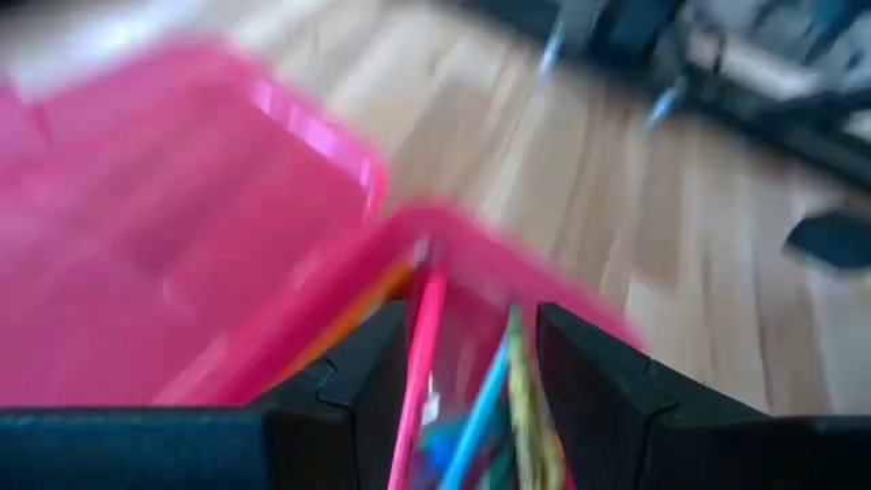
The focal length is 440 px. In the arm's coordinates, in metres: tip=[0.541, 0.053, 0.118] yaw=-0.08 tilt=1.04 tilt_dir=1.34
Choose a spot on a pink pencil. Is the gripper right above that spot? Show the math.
Pink pencil: pixel (422, 353)
Where the gripper would land: (403, 440)
Offset right in the image ≈ 0.004 m
Offset up in the image ≈ 0.034 m
Image right, in the arm's axes = (cos(yaw), sin(yaw)) = (cos(-0.08), sin(-0.08)) = (0.997, -0.080)
Image up, in the arm's axes = (-sin(yaw), cos(yaw)) = (0.080, 0.997)
Move = offset right · image right + offset up · image up = 0.004 · (0.997, -0.080) + 0.034 · (0.080, 0.997) = (0.007, 0.034) m
New position = tip + move = (0.541, 0.053) + (0.007, 0.034) = (0.548, 0.087) m
Distance to move = √(0.007² + 0.034²) = 0.035 m
Lined up (within 0.02 m)? 0.035 ≥ 0.02, so no
